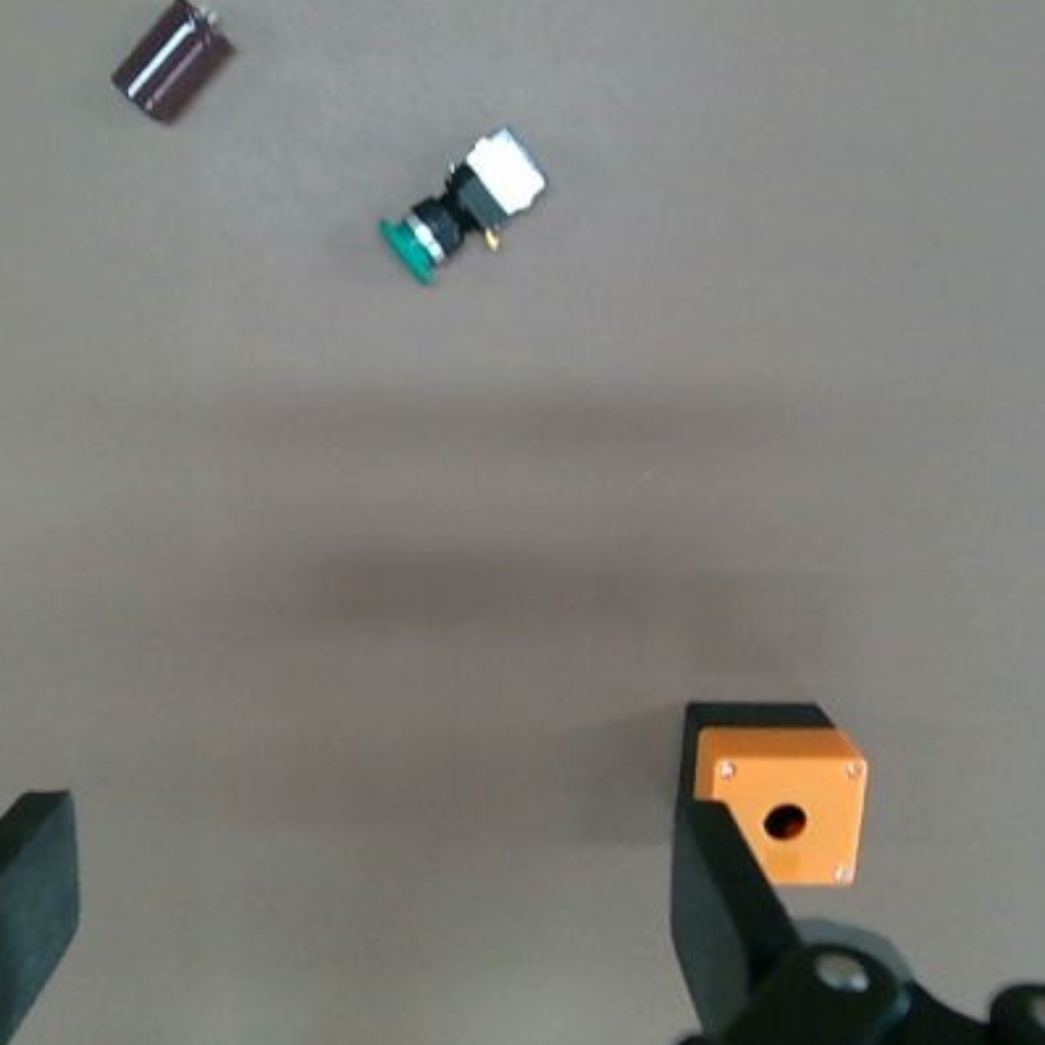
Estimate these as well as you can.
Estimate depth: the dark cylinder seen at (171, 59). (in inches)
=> 18.4 in
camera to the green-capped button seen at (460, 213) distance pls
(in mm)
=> 485 mm
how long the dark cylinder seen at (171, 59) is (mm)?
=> 54 mm
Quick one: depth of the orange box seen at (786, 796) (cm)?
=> 51.4 cm
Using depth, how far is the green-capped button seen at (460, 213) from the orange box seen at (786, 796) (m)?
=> 0.334 m
